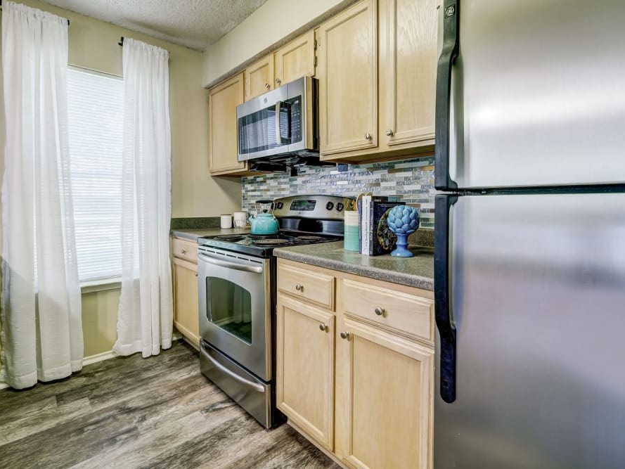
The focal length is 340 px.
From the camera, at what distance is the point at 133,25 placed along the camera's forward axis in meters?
2.48

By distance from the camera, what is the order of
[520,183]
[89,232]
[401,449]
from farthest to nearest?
[89,232] > [401,449] > [520,183]

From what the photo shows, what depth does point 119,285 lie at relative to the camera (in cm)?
259

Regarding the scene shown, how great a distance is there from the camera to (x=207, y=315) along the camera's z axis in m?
2.22

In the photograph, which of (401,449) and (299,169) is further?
(299,169)

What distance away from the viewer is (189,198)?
2.94 m

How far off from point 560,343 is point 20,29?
119 inches

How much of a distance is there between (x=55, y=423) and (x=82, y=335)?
703mm

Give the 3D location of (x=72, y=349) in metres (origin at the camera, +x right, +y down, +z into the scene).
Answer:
(-1.62, 0.77, 2.32)

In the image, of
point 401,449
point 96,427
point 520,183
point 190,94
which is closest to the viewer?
point 520,183

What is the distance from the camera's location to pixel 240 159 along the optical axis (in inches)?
99.8

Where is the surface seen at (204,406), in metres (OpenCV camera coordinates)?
(-0.61, 0.97, 1.94)

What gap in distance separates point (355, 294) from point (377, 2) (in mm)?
1351

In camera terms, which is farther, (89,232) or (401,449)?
(89,232)

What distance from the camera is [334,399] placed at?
4.66 feet

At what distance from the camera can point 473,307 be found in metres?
0.87

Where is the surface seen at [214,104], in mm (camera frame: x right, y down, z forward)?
(-829, -1106, 2904)

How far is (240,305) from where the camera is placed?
192cm

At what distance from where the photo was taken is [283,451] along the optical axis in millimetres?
1585

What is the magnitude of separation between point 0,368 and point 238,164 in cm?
202

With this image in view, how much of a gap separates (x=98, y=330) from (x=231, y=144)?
1718 millimetres

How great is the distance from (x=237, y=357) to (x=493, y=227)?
61.5 inches

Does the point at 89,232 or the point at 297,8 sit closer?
the point at 297,8
